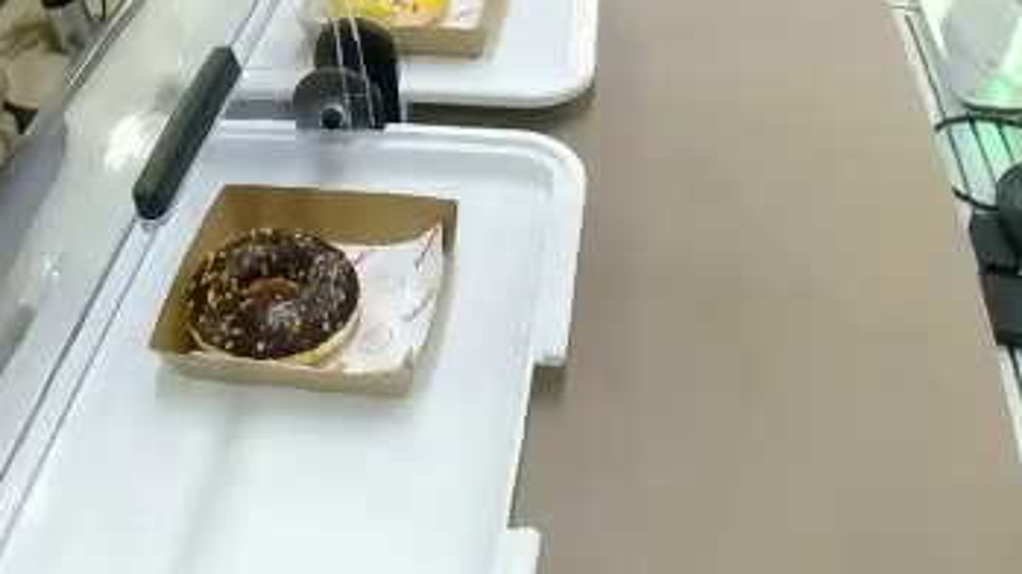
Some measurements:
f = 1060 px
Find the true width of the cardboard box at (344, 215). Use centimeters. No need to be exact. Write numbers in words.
fifteen centimetres
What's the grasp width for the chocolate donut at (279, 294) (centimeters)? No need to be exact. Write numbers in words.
nine centimetres
